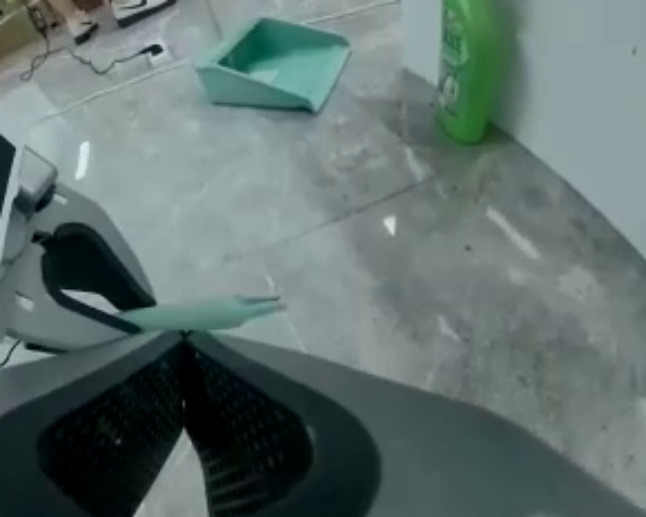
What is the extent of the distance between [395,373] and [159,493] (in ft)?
0.73

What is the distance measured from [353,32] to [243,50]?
0.25 meters

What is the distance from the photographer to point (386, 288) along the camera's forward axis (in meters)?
0.34

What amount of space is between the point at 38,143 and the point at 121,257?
2.279 feet

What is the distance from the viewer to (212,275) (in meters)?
0.36

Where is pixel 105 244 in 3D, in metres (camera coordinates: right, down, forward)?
(-0.136, -0.004, 0.184)

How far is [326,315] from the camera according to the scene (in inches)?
13.09

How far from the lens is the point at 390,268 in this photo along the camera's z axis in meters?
0.35

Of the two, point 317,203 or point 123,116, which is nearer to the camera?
point 317,203

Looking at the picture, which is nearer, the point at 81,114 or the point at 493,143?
the point at 493,143

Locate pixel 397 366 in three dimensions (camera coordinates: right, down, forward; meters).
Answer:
(0.065, 0.092, 0.304)

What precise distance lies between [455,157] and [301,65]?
0.33m

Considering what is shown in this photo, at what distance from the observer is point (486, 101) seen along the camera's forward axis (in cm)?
38.5

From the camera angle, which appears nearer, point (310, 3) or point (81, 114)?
point (81, 114)

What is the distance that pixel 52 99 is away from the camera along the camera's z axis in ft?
2.31

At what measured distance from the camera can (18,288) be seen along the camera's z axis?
0.390ft

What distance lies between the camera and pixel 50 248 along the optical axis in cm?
16.1

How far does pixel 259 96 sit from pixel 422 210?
0.31 metres

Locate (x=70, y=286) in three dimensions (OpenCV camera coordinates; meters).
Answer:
(-0.180, 0.029, 0.201)

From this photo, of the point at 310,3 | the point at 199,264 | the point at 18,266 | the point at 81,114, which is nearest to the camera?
the point at 18,266

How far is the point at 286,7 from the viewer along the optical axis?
78.4 centimetres

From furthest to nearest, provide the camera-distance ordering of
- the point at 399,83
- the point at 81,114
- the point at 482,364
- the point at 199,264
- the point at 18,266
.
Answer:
the point at 81,114 > the point at 399,83 > the point at 199,264 > the point at 482,364 > the point at 18,266

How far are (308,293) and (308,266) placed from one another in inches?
1.18
